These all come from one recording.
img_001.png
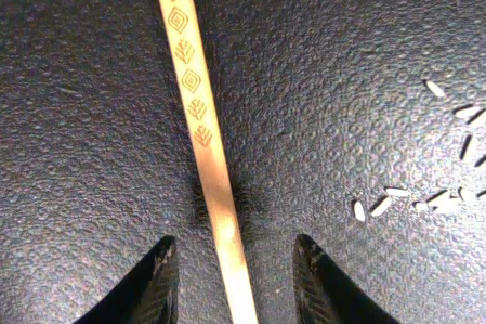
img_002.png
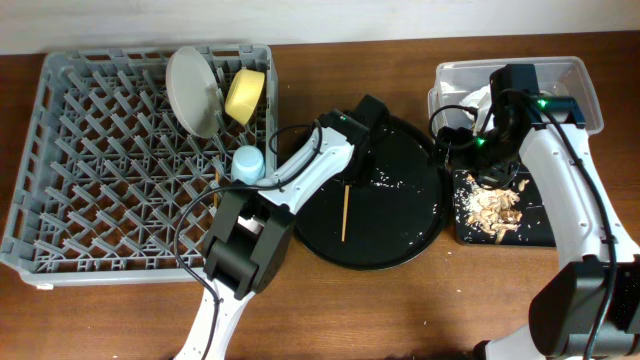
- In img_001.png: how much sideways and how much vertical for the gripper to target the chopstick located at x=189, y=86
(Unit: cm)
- 1.1 centimetres left, 4.3 centimetres up
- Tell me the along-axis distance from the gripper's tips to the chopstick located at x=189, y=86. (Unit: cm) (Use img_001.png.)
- approximately 1.4 centimetres
